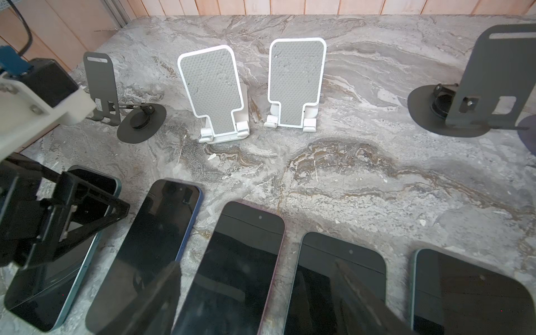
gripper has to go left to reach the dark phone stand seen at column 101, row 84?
Yes
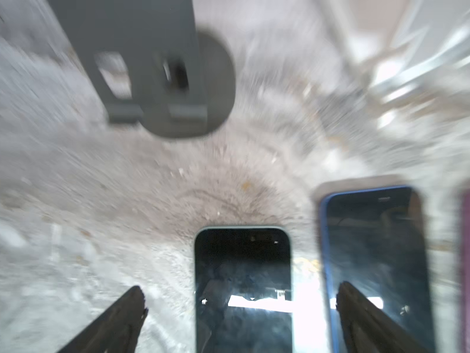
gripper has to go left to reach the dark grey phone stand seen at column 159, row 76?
Yes
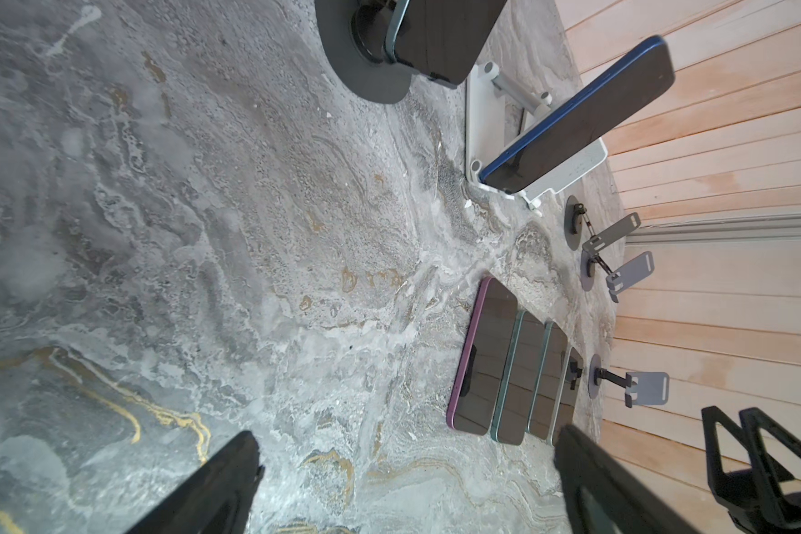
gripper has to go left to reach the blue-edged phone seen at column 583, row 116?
No
